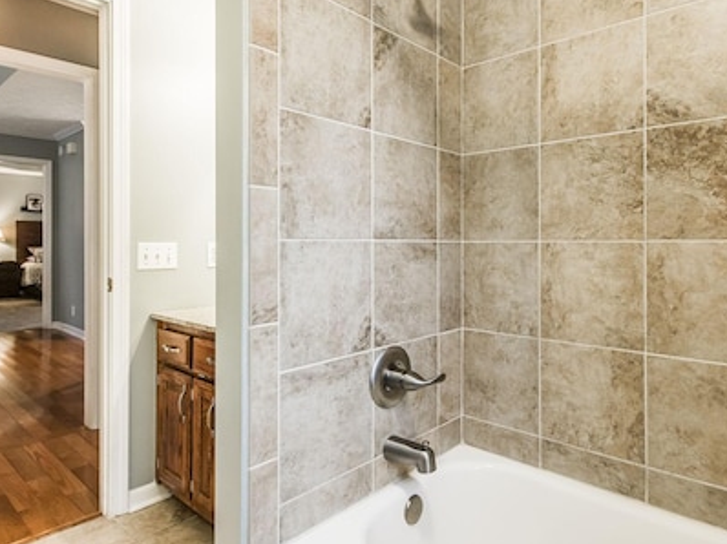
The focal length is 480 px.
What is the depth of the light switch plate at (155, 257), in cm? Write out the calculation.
Edges: (136, 256), (178, 256)
Real size ≈ 19.1 cm
Size in pixels = 178 - 136 = 42 px
Distance from the camera = focal length · real size / size in pixels = 480 · 19.1 / 42 = 218.3 cm
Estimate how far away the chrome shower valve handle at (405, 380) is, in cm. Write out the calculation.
Edges: (377, 406), (444, 373)
Real size ≈ 21.2 cm
Size in pixels = √((444 - 377)² + (406 - 373)²) = 75 px
Distance from the camera = focal length · real size / size in pixels = 480 · 21.2 / 75 = 135.7 cm
